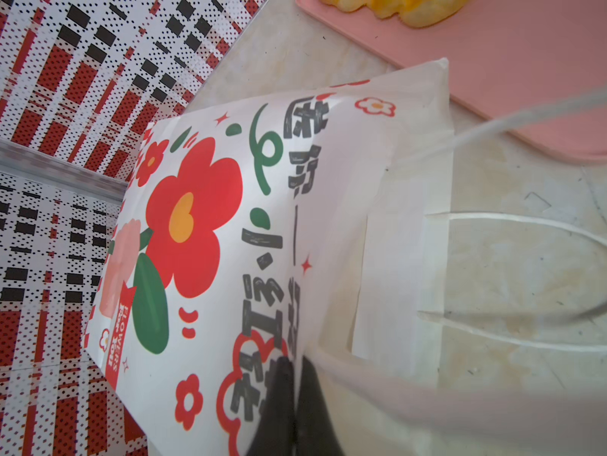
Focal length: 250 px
What's the depth to the surface at (239, 302) in centimetres?

I'd estimate 12.4 cm.

whats closer to the camera the surface at (145, 77) or the surface at (391, 44)

The surface at (391, 44) is closer to the camera.

Would you say the surface at (262, 258) lies more than 9 cm from where the camera is?

yes

The surface at (499, 290) — depth in centimetres?

Roughly 16.3 cm.

